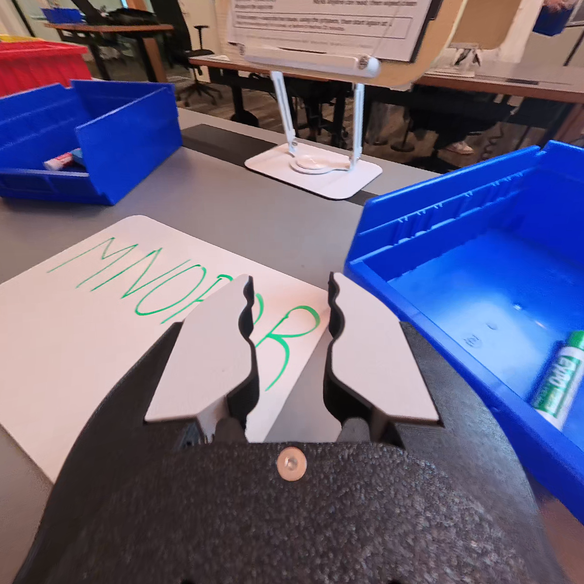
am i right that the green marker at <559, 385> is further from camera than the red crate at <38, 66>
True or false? false
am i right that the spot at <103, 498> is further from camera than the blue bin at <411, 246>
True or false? false
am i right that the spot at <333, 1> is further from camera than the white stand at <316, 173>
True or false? false
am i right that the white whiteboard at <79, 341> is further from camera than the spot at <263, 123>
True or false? false
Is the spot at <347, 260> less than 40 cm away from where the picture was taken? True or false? true
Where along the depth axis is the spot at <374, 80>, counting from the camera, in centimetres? The camera is 29.6 cm from the spot at <374, 80>.
